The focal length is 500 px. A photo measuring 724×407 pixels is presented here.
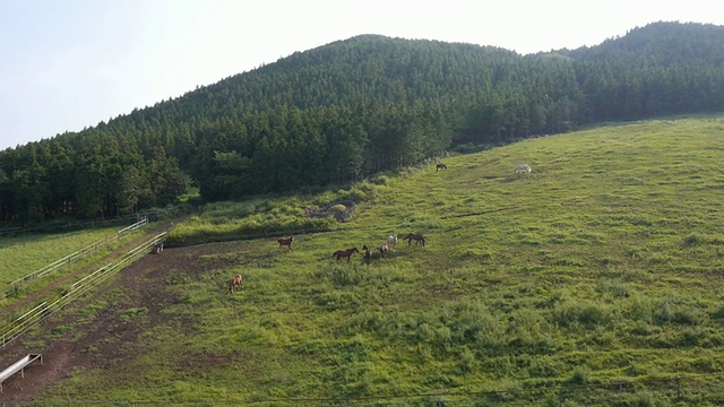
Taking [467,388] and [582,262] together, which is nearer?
[467,388]

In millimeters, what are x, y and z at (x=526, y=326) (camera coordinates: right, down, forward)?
(6828, 5091, 20812)

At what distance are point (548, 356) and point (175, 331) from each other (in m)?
16.7

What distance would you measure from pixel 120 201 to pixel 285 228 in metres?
23.0

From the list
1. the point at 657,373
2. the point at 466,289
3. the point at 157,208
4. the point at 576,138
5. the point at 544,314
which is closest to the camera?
the point at 657,373

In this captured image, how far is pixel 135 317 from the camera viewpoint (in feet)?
86.6

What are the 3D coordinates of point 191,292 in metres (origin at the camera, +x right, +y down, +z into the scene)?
(-9.89, 5.16, 29.14)

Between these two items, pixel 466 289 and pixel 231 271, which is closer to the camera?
pixel 466 289

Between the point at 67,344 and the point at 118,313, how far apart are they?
11.7 feet

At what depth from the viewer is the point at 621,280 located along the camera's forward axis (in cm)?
2470

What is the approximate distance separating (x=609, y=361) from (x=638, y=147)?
1938 inches

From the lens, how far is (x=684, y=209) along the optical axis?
35.5m

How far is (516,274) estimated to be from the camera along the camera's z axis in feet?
88.8

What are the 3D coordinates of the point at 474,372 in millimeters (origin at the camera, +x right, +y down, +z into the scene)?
(4122, 6194, 18375)

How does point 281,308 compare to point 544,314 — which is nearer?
point 544,314

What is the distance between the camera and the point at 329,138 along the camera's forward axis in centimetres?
6288

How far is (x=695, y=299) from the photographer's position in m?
21.8

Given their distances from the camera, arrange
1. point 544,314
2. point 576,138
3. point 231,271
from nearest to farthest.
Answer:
point 544,314, point 231,271, point 576,138

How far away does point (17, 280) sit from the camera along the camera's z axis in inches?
1198

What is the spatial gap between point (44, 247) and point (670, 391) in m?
43.8

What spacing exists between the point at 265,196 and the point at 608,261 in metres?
39.5

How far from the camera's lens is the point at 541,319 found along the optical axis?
21203mm

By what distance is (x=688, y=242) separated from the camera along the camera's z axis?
29078 mm
